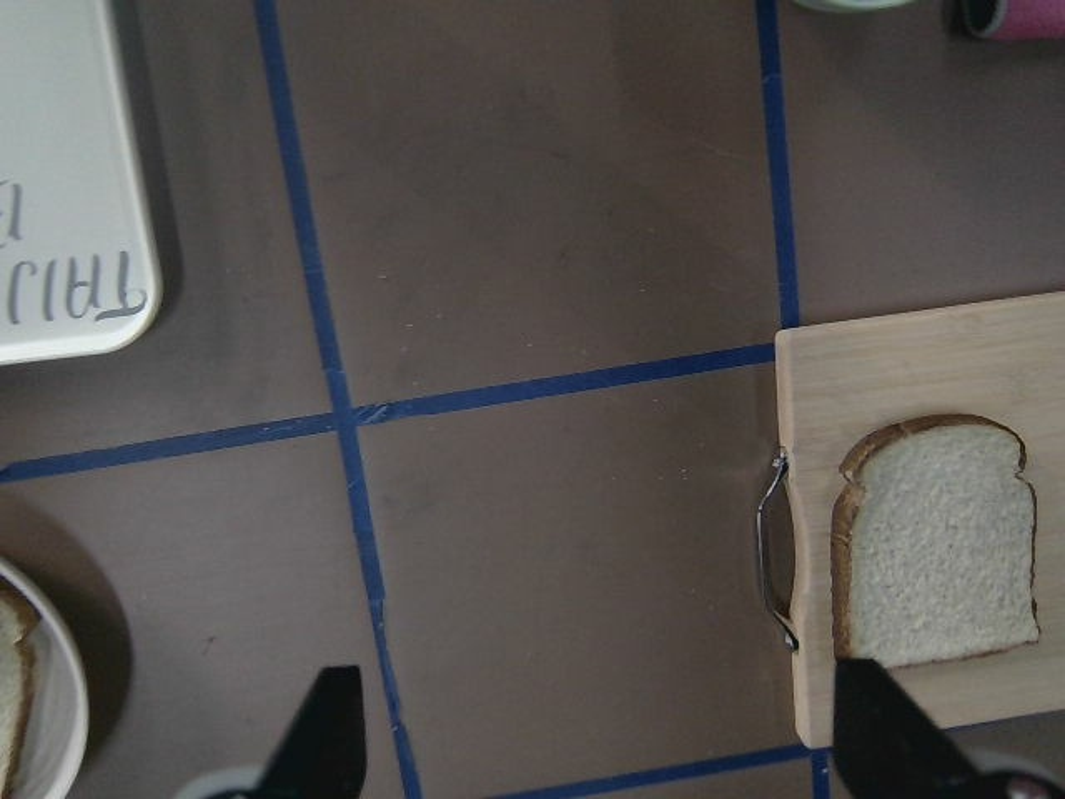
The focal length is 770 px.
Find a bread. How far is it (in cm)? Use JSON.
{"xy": [934, 515], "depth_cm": 40.1}
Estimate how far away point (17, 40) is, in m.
0.35
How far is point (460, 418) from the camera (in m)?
0.40
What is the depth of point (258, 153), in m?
0.37
